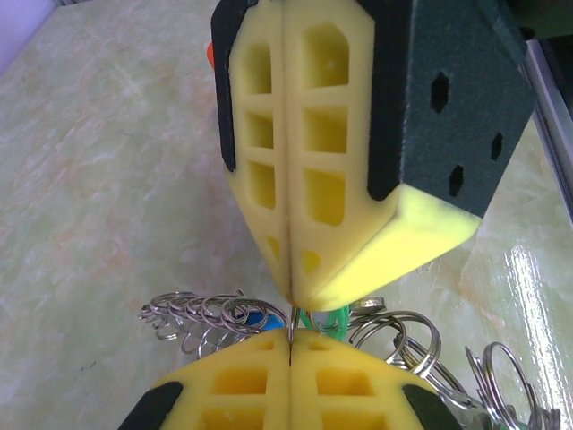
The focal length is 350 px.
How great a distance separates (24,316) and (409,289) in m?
0.31

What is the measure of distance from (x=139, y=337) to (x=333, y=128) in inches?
9.95

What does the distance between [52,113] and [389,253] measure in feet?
1.76

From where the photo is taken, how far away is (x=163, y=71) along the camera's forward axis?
453 mm

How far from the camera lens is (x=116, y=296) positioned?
284mm

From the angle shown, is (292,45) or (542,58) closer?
(292,45)

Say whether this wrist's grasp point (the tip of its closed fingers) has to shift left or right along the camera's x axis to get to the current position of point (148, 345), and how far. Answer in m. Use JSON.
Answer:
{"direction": "left", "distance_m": 0.102}

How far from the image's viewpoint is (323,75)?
2.48 inches

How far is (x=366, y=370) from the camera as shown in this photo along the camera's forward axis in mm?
70

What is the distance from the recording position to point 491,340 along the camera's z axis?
20.6 centimetres

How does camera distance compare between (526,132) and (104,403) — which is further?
(526,132)

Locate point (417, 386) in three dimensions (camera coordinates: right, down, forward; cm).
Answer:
(2.4, 3.1, 6.3)

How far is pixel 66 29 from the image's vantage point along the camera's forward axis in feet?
1.97

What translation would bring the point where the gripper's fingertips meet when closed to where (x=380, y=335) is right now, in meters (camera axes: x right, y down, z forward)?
(0.058, 0.047, 0.127)

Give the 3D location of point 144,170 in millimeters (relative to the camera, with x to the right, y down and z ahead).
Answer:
(-145, -45, 358)

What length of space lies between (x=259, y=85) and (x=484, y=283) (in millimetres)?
211

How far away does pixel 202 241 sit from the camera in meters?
0.29

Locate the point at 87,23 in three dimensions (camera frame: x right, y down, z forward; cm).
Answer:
(-33.8, -32.4, 59.1)

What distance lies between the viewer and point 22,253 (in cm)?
33.6

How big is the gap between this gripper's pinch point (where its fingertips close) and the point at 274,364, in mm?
25

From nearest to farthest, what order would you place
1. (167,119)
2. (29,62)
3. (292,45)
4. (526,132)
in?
(292,45) → (526,132) → (167,119) → (29,62)

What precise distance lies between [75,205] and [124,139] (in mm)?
91

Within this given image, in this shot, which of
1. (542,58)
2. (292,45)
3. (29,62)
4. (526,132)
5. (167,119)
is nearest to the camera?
(292,45)

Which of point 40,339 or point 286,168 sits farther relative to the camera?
point 40,339

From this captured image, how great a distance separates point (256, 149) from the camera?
77 millimetres

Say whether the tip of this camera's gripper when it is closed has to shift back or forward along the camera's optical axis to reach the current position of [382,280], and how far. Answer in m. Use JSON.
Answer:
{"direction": "back", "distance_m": 0.019}

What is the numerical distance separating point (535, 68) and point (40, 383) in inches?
18.83
